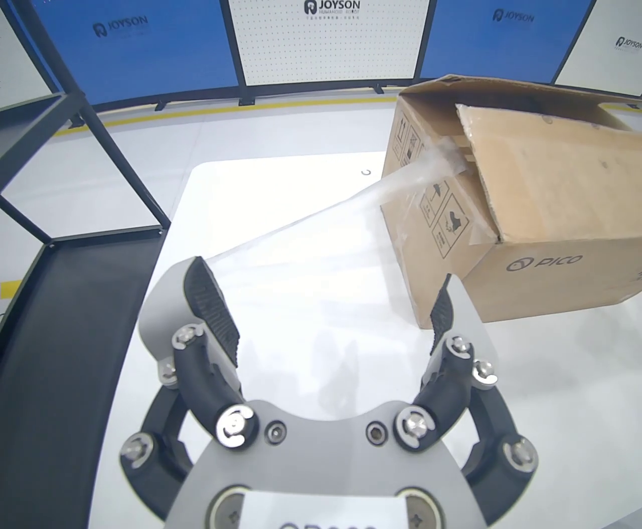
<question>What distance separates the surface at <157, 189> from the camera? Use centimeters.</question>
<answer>139.7 centimeters or so.</answer>
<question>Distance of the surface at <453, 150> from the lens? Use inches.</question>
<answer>7.9 inches from the camera.</answer>
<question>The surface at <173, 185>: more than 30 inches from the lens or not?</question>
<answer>yes</answer>
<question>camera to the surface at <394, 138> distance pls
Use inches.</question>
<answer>I'd estimate 11.9 inches.</answer>
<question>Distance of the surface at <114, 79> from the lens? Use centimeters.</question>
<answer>Looks like 176.2 centimeters.</answer>
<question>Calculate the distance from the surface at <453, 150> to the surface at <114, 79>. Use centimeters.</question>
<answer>About 277.4 centimeters.</answer>
